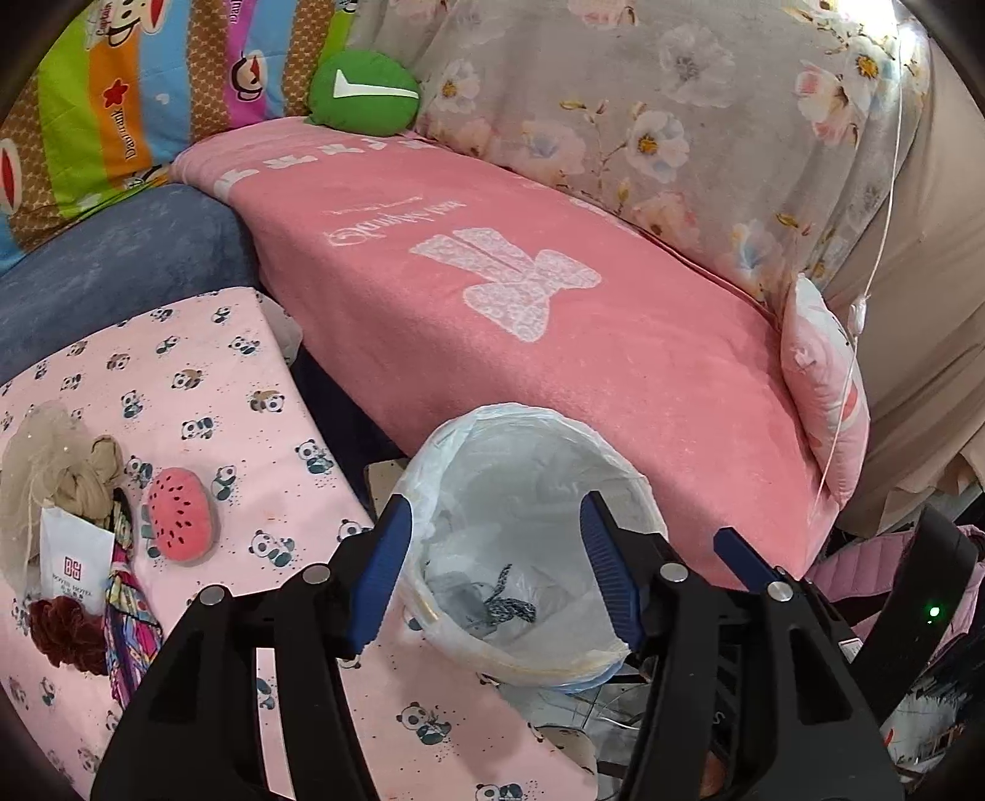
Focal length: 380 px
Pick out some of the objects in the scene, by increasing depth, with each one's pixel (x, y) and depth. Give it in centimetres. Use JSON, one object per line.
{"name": "pink blanket", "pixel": [433, 285], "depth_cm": 42.6}
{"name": "white trash bin", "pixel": [497, 575], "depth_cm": 48.8}

